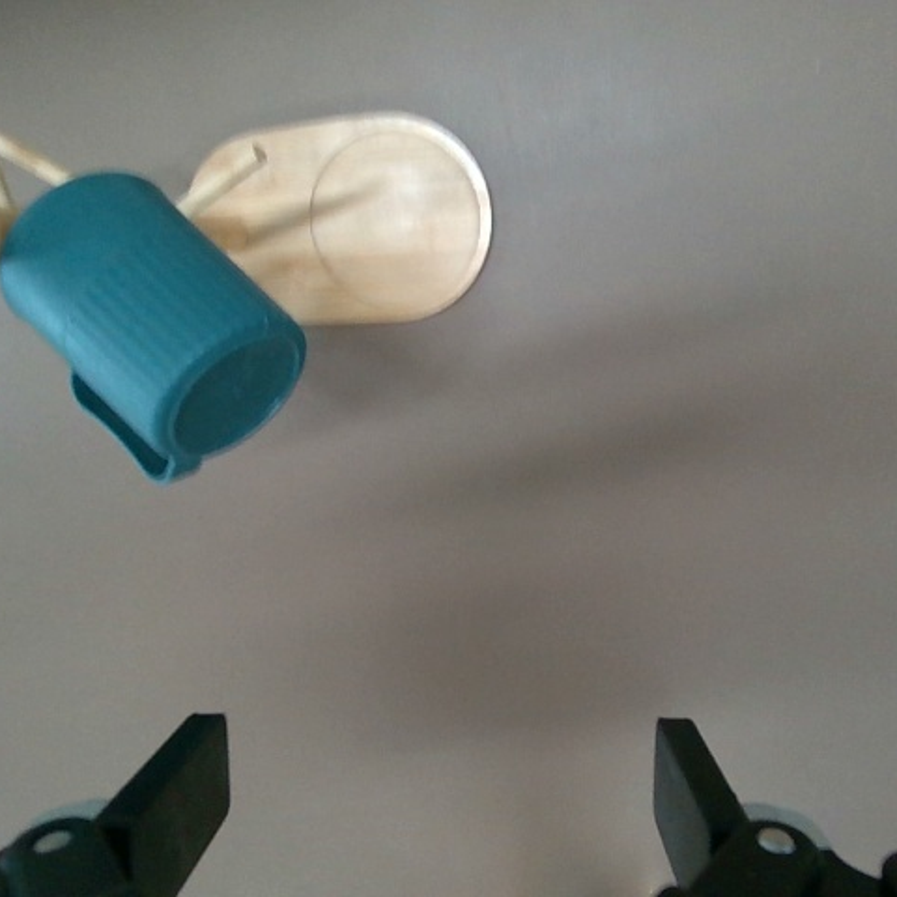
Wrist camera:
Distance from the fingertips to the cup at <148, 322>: 7.4 inches.
